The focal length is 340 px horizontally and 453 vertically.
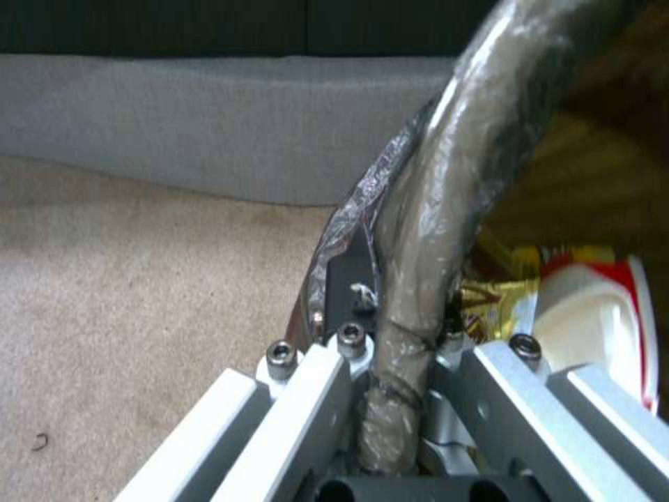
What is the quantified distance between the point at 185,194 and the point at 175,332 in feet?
0.639

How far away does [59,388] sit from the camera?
1.314 feet

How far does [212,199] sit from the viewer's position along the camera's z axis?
56.6 cm

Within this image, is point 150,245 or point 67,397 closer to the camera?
point 67,397

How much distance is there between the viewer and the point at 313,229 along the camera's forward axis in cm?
55.4

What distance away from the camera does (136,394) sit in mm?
408

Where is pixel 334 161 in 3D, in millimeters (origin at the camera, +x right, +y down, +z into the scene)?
(2, -104, 513)

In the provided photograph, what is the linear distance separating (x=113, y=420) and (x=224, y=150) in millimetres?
299

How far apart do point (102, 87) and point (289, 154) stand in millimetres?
256

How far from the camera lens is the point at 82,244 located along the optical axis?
1.641ft

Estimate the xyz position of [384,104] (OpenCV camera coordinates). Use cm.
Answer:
(7.0, -15.4, 46.7)

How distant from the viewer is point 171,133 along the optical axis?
1.614 feet

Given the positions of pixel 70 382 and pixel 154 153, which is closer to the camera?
pixel 70 382

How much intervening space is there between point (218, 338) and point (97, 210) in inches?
10.78

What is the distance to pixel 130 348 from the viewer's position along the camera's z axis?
43.3 centimetres

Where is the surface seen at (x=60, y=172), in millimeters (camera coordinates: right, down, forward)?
(-458, -102, 564)

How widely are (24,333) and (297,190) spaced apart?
0.387 m

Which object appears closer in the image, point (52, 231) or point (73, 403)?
point (73, 403)

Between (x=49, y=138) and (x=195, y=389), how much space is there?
1.296ft

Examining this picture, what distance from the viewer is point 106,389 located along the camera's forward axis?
16.03 inches

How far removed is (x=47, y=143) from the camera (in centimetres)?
53.7
